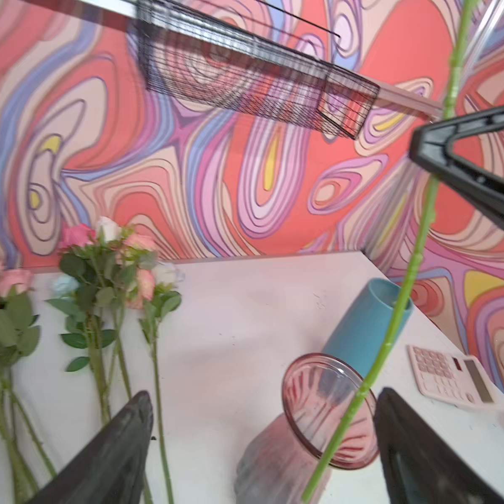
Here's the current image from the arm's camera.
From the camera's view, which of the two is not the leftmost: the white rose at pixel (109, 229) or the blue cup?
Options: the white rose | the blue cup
the blue cup
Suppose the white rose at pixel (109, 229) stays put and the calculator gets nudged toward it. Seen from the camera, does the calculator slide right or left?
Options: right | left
left
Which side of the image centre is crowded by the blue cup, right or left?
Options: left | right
right
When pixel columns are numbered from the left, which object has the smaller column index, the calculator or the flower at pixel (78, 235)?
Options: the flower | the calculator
the flower
